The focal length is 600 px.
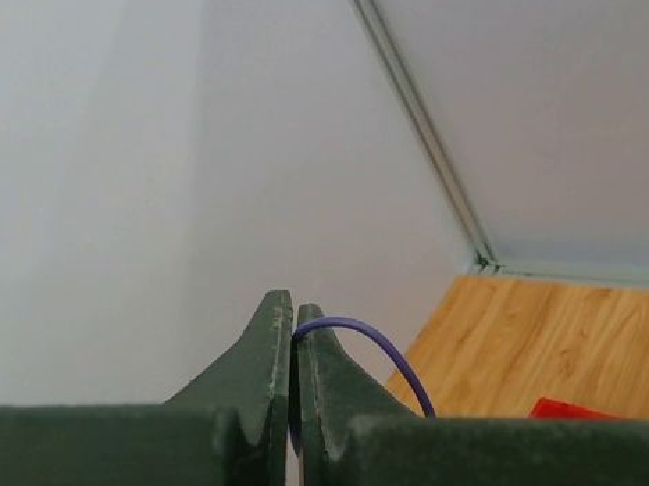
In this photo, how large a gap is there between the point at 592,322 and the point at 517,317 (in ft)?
0.395

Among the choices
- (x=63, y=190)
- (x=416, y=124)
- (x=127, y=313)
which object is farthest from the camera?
(x=416, y=124)

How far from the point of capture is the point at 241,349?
0.106m

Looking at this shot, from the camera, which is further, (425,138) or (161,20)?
(425,138)

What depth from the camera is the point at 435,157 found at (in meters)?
1.082

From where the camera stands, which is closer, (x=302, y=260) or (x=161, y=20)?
(x=161, y=20)

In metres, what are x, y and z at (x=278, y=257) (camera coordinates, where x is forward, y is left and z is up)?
(0.863, 0.067, -0.021)

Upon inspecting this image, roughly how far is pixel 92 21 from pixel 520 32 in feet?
1.867

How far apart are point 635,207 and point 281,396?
977 millimetres

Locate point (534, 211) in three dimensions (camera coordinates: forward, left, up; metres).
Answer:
(1.056, -0.363, 0.055)

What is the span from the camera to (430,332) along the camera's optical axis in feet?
3.545

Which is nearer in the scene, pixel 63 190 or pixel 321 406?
pixel 321 406

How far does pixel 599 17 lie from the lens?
0.771 m

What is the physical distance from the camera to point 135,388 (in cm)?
72.1

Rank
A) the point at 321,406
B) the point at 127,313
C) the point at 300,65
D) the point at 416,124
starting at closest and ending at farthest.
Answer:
1. the point at 321,406
2. the point at 127,313
3. the point at 300,65
4. the point at 416,124

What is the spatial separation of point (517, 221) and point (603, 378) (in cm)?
34.0

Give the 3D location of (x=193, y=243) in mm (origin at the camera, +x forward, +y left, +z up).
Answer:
(765, 168, -1)

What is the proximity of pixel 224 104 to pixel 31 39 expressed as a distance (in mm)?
248

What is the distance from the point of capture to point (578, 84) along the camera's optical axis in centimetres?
85.0

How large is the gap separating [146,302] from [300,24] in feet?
1.486

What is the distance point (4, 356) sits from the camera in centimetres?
61.6

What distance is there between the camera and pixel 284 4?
842 mm

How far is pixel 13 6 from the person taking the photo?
599 millimetres
